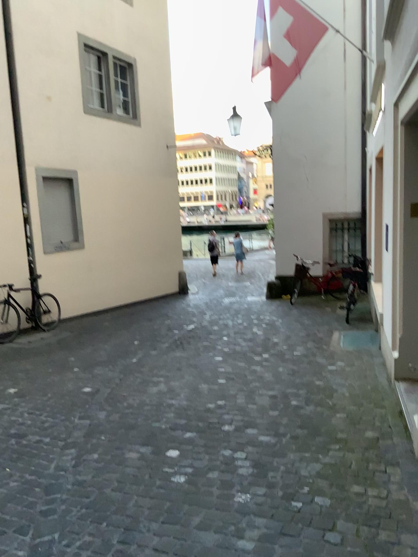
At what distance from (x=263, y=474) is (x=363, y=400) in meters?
1.49

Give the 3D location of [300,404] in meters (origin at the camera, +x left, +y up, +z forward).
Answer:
(-0.76, -1.09, 3.80)

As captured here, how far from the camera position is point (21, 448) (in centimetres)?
332

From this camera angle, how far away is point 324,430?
3.27 m

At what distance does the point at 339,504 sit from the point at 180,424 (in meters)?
1.48

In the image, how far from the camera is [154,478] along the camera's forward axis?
273cm

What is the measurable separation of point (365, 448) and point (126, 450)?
158cm

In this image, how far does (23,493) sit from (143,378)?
209 centimetres

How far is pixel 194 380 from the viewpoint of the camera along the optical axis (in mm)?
4594

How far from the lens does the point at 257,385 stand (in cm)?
436

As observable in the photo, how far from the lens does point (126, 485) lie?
2.69m

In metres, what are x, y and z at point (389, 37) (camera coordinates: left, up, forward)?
(-1.43, 1.85, 3.63)

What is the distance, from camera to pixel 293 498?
7.93ft

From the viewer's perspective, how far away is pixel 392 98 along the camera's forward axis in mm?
3896

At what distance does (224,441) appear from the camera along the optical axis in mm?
3170

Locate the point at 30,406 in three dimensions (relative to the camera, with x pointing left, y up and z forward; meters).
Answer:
(1.59, -1.20, 4.13)
